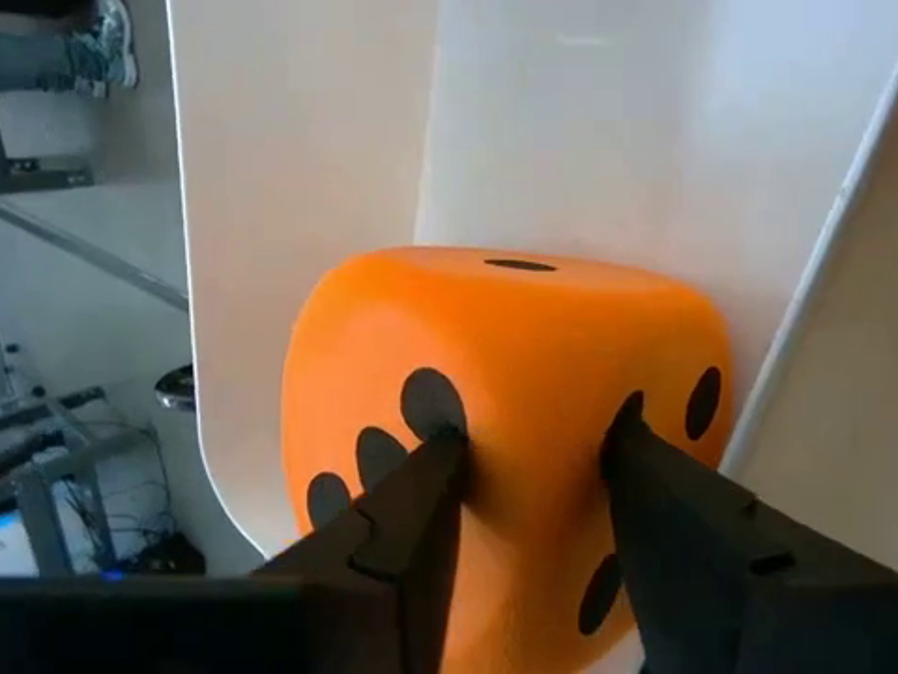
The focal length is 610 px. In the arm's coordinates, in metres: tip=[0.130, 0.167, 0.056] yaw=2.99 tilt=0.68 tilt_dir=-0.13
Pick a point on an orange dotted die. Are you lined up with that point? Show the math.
Orange dotted die: at (500, 345)
Spot straight below the gripper: (534, 449)
Gap right in the picture ≈ -0.001 m
Gap up in the picture ≈ 0.023 m
Picture right, in the arm's axes = (cos(yaw), sin(yaw)) = (cos(2.99), sin(2.99)) = (-0.989, 0.151)
Picture up, in the arm's axes = (-sin(yaw), cos(yaw)) = (-0.151, -0.989)
Move = gap right × picture right + gap up × picture up = -0.001 × (-0.989, 0.151) + 0.023 × (-0.151, -0.989) = (-0.002, -0.023) m
New position = tip + move = (0.130, 0.167) + (-0.002, -0.023) = (0.128, 0.144) m
Distance to move = √((-0.002)² + (-0.023)²) = 0.023 m
Lined up (within 0.02 m)? 0.023 ≥ 0.02, so no
